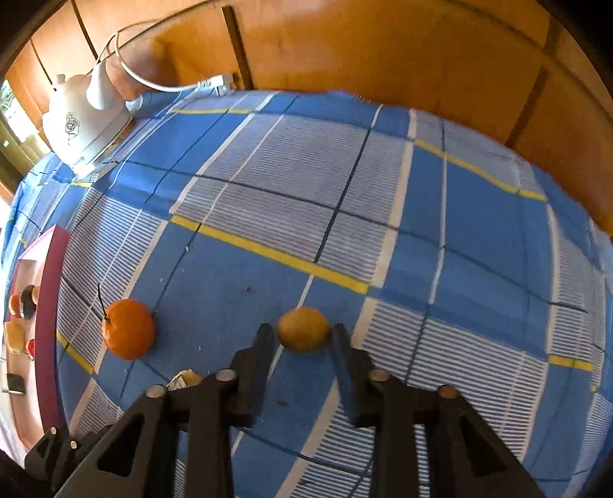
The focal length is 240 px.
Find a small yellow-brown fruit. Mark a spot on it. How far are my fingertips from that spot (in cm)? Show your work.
Where the fingertips would meet: pixel (303, 332), depth ≈ 12.9 cm
Small yellow-brown fruit: pixel (303, 329), depth ≈ 11.7 cm
Ahead = object depth - fingertip depth = 11.7 - 12.9 = -1.2 cm
Right of the fingertips ≈ 0.0 cm
Down from the fingertips ≈ -0.5 cm
Distance = sqrt(ahead^2 + right^2 + down^2) = sqrt((-1.2)^2 + 0.0^2 + (-0.5)^2) = 1.3 cm
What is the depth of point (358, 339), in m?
0.130
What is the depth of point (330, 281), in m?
0.145
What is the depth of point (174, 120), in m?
0.244
